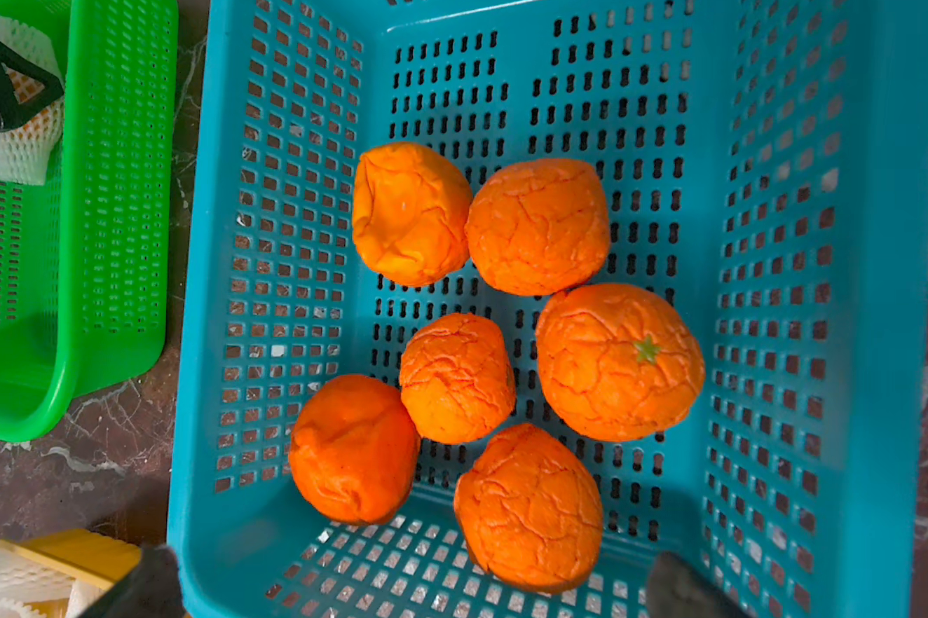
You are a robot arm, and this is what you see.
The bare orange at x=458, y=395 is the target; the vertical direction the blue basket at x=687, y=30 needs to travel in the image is down.
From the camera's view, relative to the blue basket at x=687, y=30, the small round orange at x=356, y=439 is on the left.
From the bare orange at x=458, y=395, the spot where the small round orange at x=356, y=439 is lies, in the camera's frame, 48 mm left, 23 mm down and 15 mm forward.
